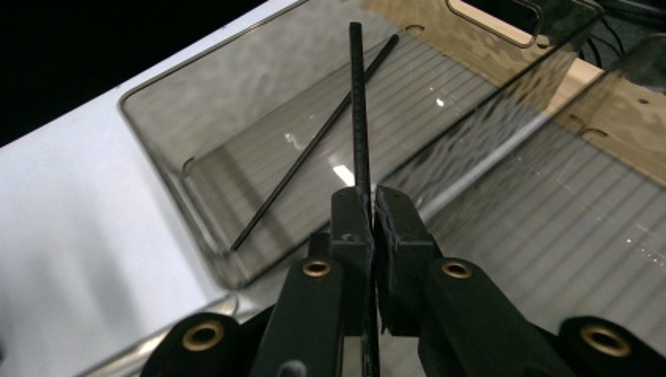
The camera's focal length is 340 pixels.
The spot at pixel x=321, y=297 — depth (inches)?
That's 2.4 inches.
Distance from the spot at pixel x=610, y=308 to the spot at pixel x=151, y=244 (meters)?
Somewhere around 0.290 meters.
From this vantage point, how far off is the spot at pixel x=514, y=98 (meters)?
It's about 0.195 meters away.
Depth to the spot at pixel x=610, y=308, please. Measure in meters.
It's roughly 0.184 meters from the lens.
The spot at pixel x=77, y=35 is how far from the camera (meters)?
Close to 0.387 meters.
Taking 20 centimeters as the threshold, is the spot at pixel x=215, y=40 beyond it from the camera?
Yep.
